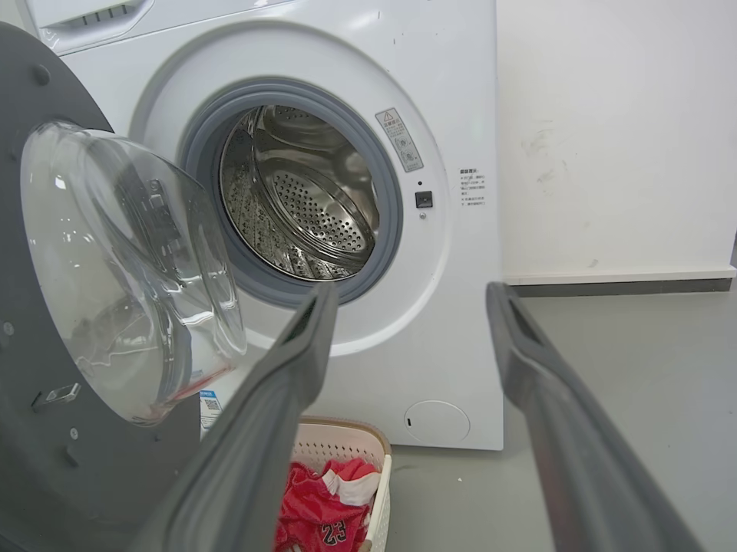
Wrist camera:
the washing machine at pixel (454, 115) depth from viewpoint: 429mm
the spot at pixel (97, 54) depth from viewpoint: 511mm
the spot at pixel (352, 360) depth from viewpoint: 632mm
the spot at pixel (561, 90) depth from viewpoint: 876mm
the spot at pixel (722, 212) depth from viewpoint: 891mm
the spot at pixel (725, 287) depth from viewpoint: 971mm
